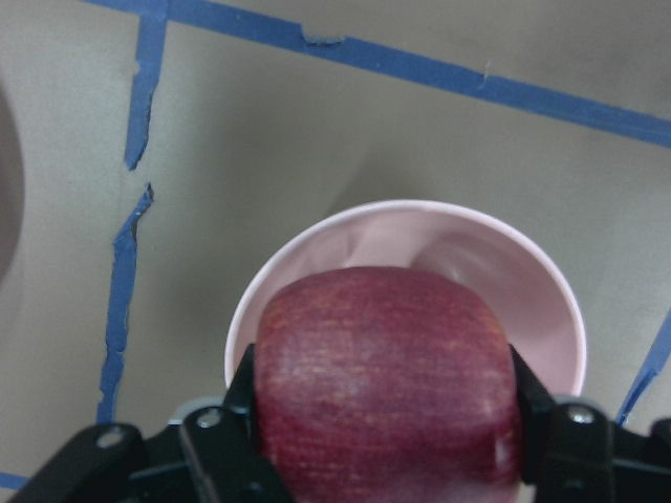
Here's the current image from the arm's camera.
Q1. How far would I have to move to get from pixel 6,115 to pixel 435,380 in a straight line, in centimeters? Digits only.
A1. 19.0

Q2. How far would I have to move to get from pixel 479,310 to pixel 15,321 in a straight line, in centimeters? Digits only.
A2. 20.4

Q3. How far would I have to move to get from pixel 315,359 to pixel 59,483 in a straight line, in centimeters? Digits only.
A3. 5.6

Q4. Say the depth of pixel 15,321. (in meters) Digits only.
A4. 0.219

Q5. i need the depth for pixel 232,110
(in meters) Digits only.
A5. 0.190

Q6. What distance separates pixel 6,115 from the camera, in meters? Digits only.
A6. 0.191

